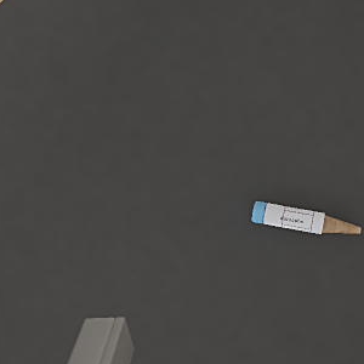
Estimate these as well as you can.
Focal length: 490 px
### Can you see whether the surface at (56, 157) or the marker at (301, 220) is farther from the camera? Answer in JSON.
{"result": "surface at (56, 157)"}

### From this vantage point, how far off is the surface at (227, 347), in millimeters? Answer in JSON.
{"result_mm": 372}

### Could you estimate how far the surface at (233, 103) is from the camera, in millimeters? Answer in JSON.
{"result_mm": 372}

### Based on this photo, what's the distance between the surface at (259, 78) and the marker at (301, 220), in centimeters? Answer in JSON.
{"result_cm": 11.1}

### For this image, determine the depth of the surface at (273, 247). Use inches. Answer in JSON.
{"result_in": 14.3}

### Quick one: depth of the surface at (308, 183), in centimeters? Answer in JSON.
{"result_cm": 35.7}

